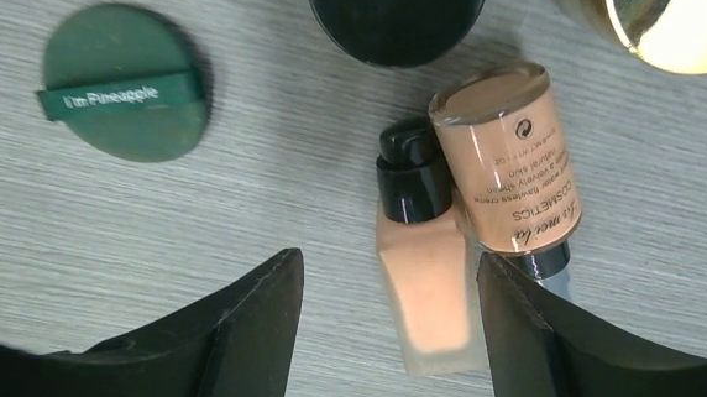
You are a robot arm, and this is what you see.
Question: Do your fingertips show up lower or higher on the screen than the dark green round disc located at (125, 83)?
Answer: lower

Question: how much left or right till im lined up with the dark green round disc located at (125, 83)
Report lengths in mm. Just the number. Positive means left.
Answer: +81

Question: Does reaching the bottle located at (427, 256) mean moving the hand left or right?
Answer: right

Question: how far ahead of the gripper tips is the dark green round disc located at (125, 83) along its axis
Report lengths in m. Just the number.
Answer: 0.039

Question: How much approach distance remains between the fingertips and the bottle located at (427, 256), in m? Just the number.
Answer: 0.006

